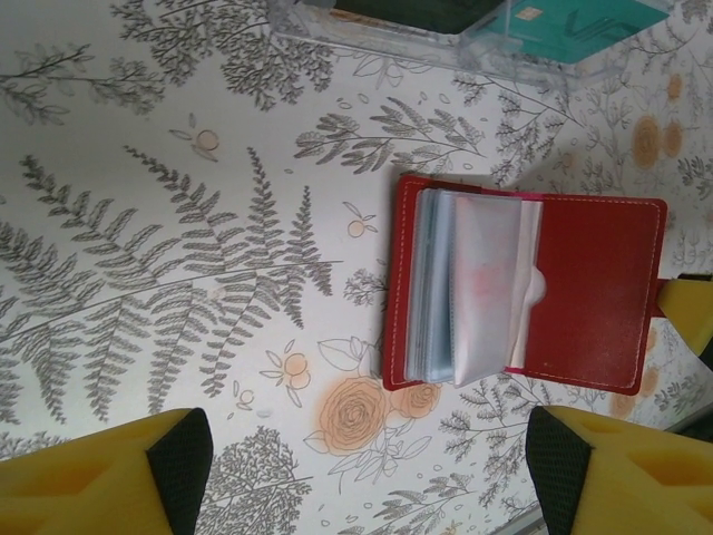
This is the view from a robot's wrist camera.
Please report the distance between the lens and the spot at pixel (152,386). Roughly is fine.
It's roughly 16 centimeters from the lens.
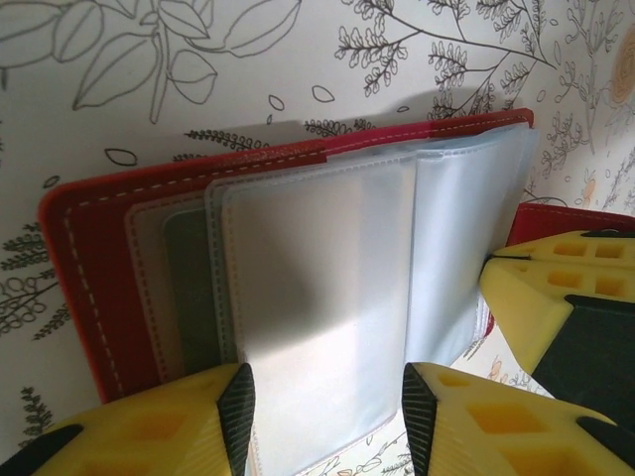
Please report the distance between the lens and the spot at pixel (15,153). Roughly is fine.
It's roughly 6 centimeters from the lens.
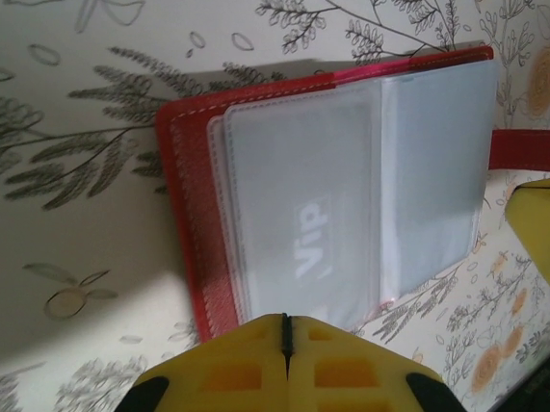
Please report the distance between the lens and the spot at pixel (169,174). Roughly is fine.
It's roughly 10 centimeters from the lens.
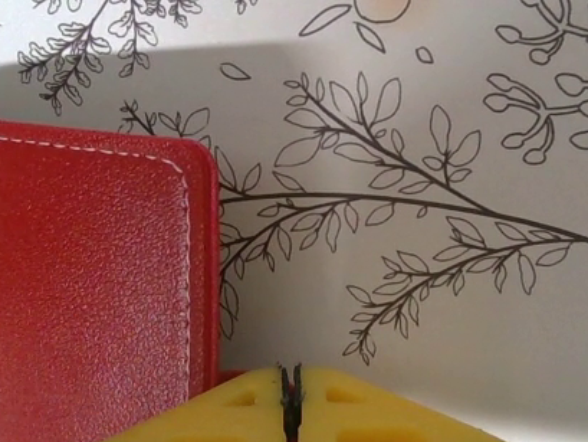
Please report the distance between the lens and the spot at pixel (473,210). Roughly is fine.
It's roughly 9 centimeters from the lens.
